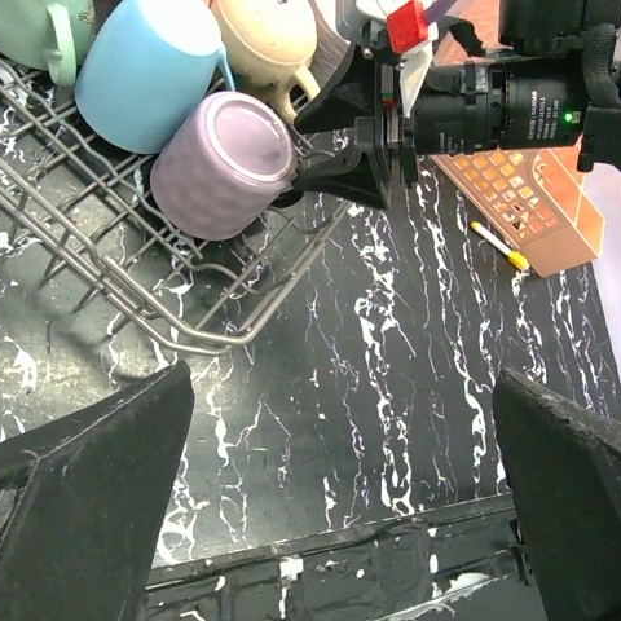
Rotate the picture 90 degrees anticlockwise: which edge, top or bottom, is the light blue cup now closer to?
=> bottom
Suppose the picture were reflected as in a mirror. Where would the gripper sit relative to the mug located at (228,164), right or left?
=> left
